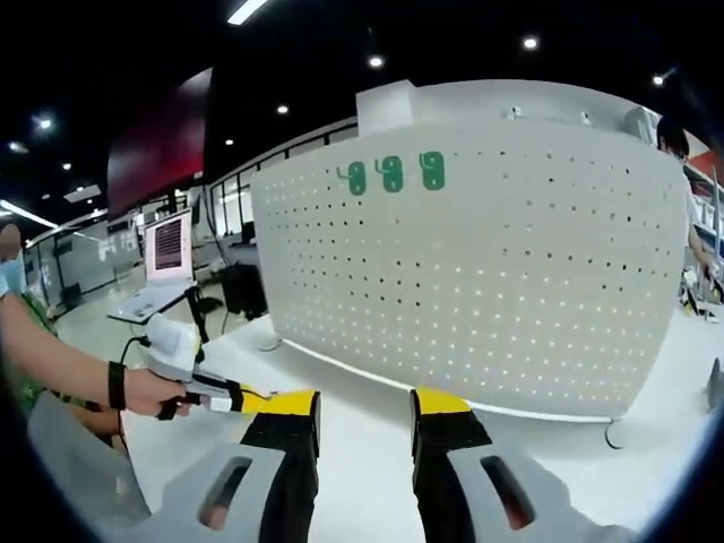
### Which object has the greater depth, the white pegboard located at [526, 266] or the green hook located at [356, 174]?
the green hook

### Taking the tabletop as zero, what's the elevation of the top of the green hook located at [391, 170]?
0.333 m

